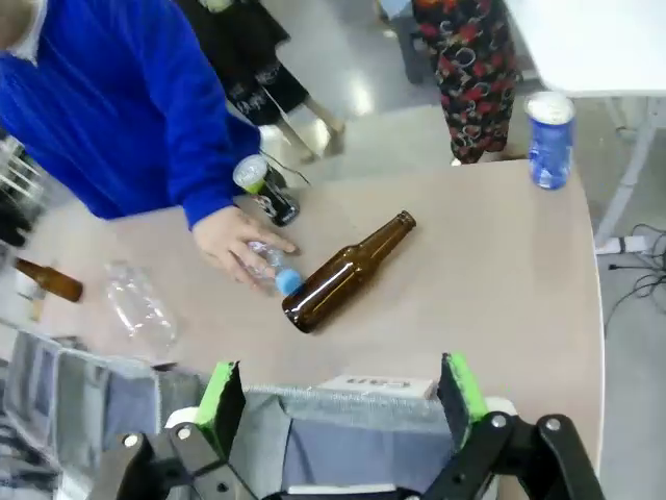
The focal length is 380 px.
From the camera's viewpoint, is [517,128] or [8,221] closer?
[517,128]

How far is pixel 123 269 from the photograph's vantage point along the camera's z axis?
2.131ft

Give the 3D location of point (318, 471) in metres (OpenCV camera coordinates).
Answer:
(-0.016, 0.246, 0.385)

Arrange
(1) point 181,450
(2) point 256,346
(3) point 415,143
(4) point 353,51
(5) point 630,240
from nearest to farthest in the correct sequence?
(1) point 181,450
(2) point 256,346
(5) point 630,240
(3) point 415,143
(4) point 353,51

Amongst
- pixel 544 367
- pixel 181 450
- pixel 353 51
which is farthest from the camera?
pixel 353 51

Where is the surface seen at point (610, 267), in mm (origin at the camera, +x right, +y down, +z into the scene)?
(990, 32, 1076)

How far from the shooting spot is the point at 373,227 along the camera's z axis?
19.77 inches

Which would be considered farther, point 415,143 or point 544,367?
point 415,143

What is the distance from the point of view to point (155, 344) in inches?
22.49

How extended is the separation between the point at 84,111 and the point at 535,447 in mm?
771

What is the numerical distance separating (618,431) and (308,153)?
181.3cm

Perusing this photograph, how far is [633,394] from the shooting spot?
2.896ft

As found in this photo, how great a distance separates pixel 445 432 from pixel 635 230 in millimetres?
1283

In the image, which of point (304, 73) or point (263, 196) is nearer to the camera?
point (263, 196)

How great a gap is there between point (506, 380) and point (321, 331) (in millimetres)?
232

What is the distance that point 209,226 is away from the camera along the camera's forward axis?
0.506 m

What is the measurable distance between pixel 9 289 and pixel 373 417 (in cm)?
423.0

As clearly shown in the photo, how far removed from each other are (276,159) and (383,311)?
5.504 feet

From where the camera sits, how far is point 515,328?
1.231ft

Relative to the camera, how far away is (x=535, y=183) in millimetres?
430

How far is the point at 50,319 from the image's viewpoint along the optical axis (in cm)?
76.9

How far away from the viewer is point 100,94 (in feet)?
1.768

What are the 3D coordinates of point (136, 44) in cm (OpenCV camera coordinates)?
(-31.9, -34.9, 48.2)
